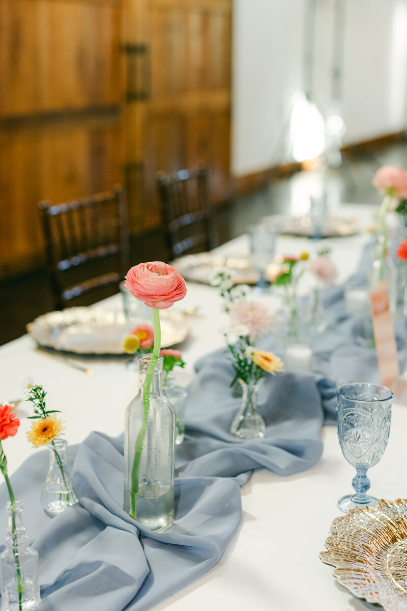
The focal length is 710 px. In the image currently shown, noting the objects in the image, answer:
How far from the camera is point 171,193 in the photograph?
8.57 feet

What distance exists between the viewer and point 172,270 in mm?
870

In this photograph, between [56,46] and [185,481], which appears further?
[56,46]

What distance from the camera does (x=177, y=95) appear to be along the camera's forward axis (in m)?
5.87

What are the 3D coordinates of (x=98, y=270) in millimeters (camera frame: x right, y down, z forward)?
(-684, -228, 4668)

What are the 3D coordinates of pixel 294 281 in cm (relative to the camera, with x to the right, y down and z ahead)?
(21, -5, 162)

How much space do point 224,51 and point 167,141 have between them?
1.20 meters

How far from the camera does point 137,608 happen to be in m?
0.81

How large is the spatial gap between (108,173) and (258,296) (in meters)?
3.42

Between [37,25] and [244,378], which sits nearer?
[244,378]

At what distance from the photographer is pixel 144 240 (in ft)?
17.8

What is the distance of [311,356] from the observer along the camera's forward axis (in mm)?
1451

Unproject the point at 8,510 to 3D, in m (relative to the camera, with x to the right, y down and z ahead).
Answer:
(-0.22, 0.23, 0.80)

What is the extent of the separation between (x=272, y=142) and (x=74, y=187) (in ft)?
11.6

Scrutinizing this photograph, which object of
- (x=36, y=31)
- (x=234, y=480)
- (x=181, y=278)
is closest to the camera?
(x=181, y=278)

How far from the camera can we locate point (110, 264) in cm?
484

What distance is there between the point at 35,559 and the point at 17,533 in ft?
0.12

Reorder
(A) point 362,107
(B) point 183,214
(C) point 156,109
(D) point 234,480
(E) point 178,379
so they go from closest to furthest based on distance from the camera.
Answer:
1. (D) point 234,480
2. (E) point 178,379
3. (B) point 183,214
4. (C) point 156,109
5. (A) point 362,107

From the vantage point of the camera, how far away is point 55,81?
4.52 meters

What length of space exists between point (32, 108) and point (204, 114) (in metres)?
2.23

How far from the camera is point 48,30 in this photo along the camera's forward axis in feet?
14.4

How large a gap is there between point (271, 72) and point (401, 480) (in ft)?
22.6

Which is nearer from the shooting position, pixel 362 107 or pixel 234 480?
pixel 234 480
